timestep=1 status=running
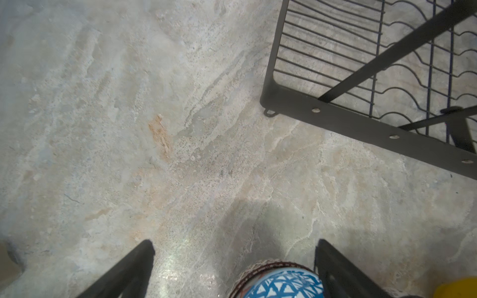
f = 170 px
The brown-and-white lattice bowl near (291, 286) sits sixty-eight millimetres from the gripper's fingertips.
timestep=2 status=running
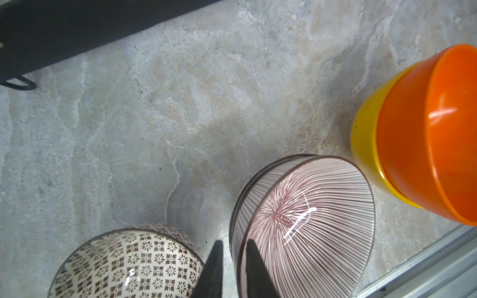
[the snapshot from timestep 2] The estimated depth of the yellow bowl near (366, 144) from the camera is one hundred thirty-five millimetres.
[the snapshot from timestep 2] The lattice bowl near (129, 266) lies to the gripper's left.
